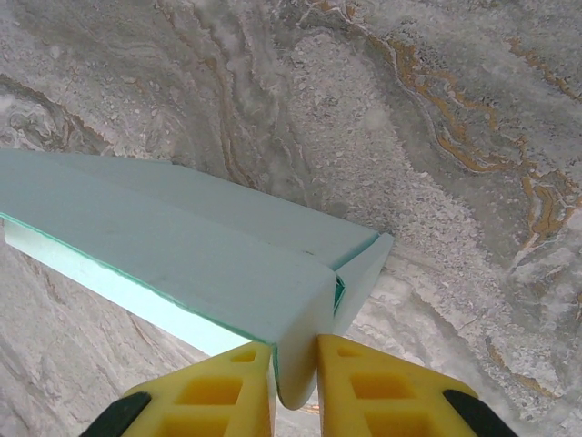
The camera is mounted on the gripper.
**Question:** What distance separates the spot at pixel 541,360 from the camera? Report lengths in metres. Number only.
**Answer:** 0.171

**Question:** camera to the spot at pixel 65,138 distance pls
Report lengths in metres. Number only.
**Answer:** 0.283

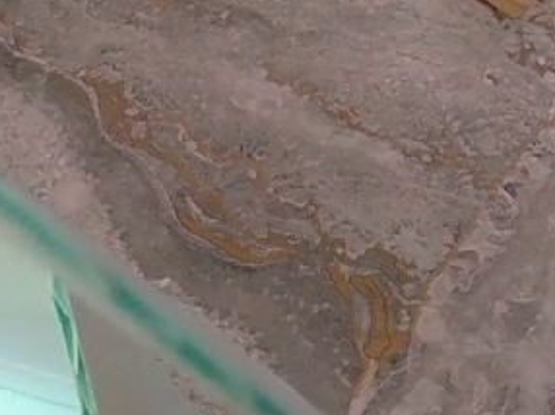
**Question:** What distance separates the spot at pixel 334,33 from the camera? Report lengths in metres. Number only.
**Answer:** 0.233

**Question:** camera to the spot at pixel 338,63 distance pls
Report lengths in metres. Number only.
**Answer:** 0.230

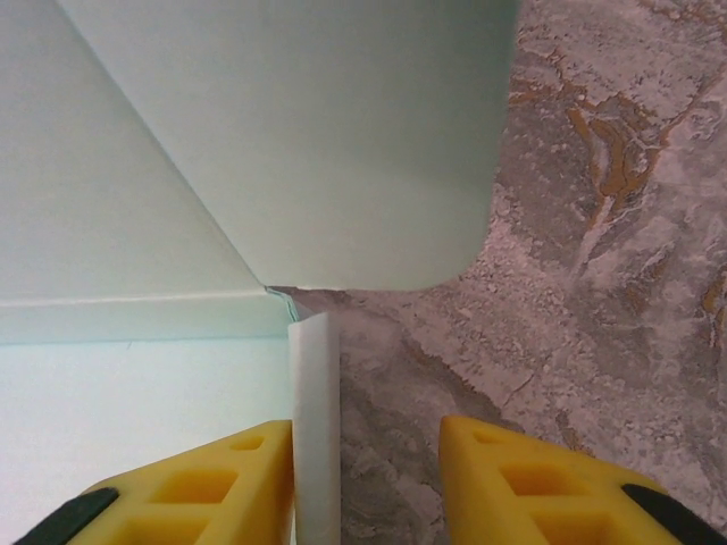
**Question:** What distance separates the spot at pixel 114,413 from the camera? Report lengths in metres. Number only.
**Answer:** 0.122

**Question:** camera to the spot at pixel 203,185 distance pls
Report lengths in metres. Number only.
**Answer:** 0.132

